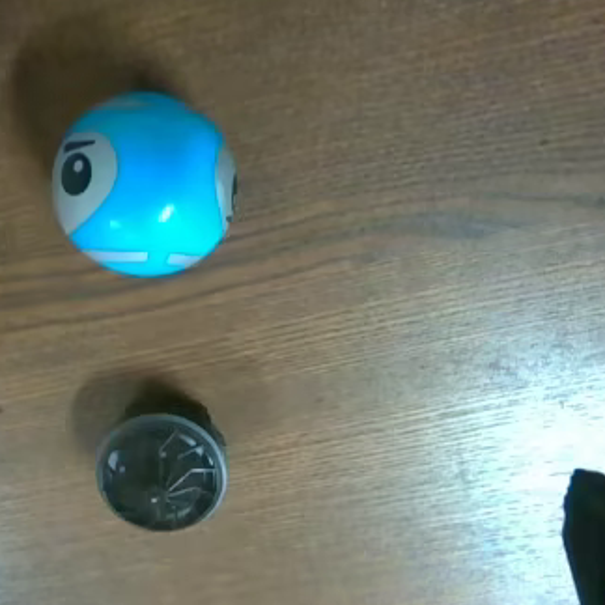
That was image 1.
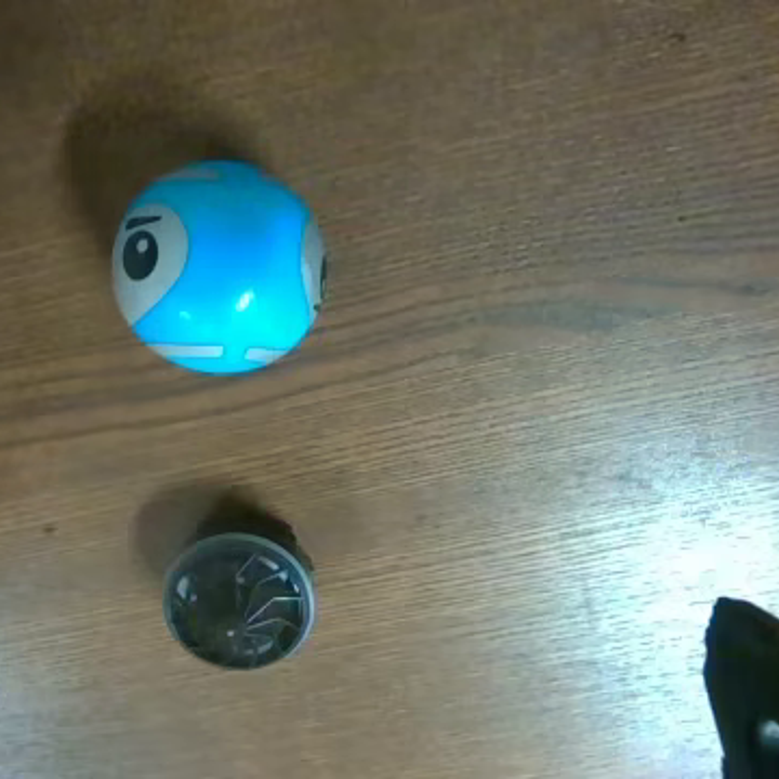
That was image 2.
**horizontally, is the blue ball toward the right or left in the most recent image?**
left

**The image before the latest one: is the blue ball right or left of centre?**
left

